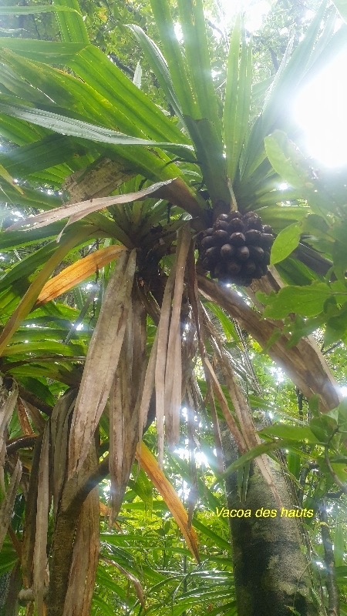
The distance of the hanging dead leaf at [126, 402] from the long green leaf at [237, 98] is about 0.70 m.
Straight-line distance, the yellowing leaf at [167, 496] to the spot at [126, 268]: 0.58 m.
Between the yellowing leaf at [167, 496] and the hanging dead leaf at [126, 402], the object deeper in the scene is the yellowing leaf.
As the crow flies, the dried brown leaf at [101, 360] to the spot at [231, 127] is 0.59 m.
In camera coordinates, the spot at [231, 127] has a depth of 1.41 m.
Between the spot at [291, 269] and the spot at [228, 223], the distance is 0.29 m.
